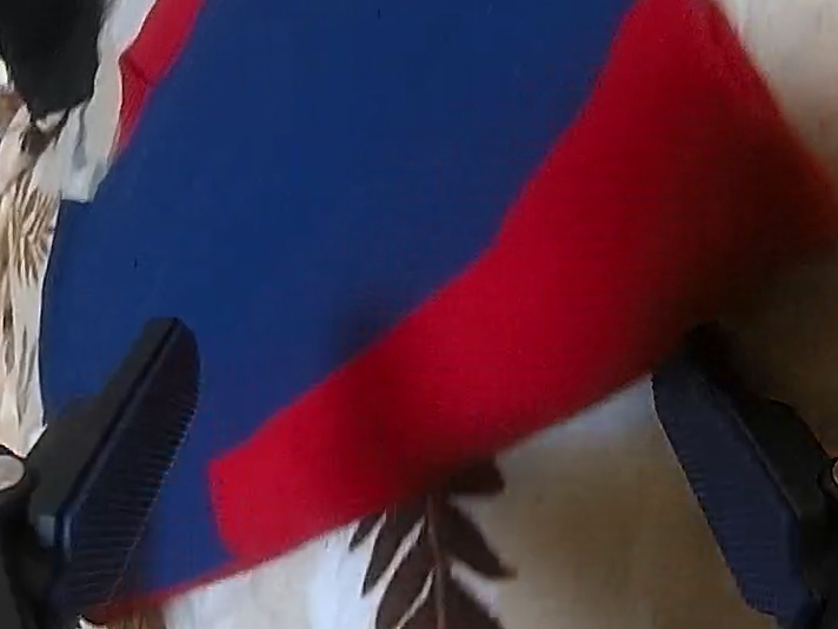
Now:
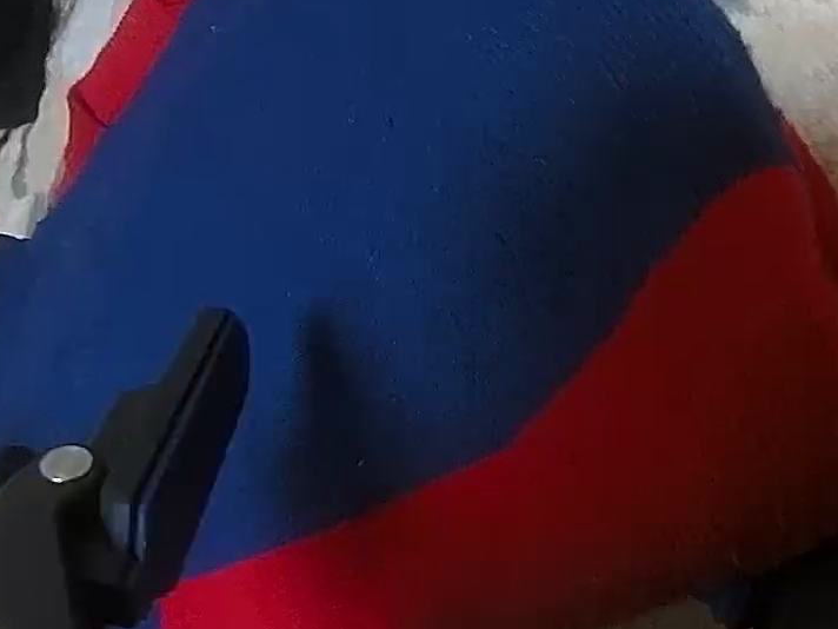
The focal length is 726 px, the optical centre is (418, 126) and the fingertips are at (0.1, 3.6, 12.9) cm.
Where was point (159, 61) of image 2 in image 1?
[197, 22]
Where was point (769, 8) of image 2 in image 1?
out of view
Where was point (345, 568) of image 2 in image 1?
[357, 410]
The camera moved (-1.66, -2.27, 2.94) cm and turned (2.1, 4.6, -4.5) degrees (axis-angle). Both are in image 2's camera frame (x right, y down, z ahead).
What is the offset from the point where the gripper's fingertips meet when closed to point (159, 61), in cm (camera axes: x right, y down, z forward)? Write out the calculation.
In image 1: (197, 22)
Lens distortion: too large to triangulate
Depth: about 28.3 cm
Right of the camera: about -10.6 cm
Down from the camera: about -2.7 cm
From the fingertips = (right, down, depth) - fingertips = (-10.6, -2.7, 28.3) - (0.1, 3.6, 12.9) = (-10.7, -6.3, 15.4) cm
Between the fingers? no
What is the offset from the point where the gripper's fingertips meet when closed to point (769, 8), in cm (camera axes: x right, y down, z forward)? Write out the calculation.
In image 1: out of view, so can't triangulate
Depth: about 11.6 cm
Right of the camera: about 6.2 cm
Down from the camera: about -2.1 cm
From the fingertips = (right, down, depth) - fingertips = (6.2, -2.1, 11.6) - (0.1, 3.6, 12.9) = (6.1, -5.7, -1.3) cm
Between the fingers? no
